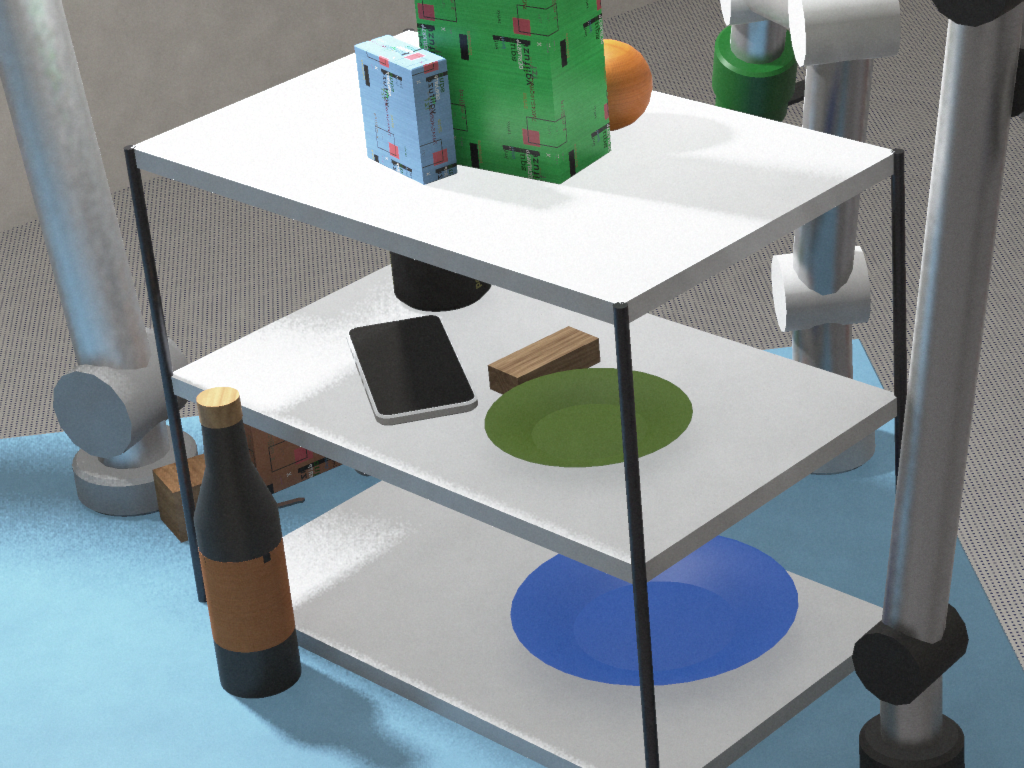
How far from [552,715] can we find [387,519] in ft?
1.024

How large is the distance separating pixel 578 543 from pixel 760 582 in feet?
0.951

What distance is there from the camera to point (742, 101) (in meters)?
2.204

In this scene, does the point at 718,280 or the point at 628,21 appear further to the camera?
the point at 628,21

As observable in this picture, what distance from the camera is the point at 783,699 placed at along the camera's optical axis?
1.734 meters

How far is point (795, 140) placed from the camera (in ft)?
5.509

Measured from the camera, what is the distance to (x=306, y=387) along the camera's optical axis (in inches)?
71.49

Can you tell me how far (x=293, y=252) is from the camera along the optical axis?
14.853 feet

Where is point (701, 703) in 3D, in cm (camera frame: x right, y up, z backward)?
(13.1, -22.1, -173.8)

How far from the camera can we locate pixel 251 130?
1779 millimetres

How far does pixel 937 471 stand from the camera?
5.008 ft

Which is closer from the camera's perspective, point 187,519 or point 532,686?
point 532,686

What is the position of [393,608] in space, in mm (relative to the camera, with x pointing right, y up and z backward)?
(-89, -168, -1880)

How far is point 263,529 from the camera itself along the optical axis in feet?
5.775

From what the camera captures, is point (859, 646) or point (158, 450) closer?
point (859, 646)

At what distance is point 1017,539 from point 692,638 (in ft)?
5.745

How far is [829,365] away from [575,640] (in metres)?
0.343
